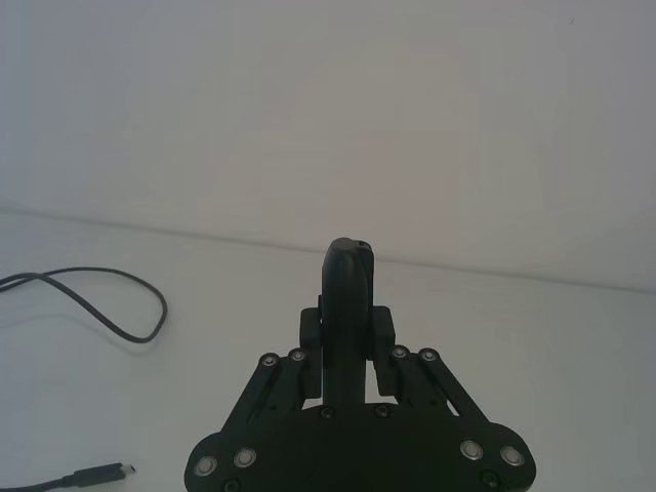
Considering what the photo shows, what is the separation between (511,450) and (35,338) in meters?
0.427

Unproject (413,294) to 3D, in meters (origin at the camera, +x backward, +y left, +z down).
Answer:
(-0.440, -0.091, 0.053)

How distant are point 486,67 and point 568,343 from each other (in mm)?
292

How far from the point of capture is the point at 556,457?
267mm

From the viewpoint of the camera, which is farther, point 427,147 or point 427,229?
point 427,229

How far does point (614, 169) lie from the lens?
44.4 cm

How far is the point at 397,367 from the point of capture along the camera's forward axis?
145mm

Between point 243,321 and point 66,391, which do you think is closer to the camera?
point 66,391

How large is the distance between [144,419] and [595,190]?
0.508 m

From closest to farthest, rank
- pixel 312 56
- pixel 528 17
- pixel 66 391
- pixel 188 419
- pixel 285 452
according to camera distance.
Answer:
1. pixel 285 452
2. pixel 188 419
3. pixel 66 391
4. pixel 528 17
5. pixel 312 56

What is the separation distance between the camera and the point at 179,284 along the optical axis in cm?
46.6

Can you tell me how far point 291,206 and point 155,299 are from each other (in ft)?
0.702

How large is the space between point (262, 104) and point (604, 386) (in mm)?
453

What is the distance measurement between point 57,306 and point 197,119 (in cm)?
27.5

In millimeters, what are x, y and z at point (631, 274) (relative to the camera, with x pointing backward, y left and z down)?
(-491, -372, 35)

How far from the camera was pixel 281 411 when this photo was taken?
0.125 metres

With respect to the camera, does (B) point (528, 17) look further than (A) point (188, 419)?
Yes

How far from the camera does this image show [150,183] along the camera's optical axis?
1.917 ft

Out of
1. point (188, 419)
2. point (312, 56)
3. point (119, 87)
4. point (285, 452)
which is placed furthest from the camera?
point (119, 87)

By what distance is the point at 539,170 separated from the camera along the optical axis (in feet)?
1.526

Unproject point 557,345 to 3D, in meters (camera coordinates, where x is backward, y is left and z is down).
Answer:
(-0.357, -0.203, 0.089)

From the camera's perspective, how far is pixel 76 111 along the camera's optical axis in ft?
1.787

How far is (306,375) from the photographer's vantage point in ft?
0.485
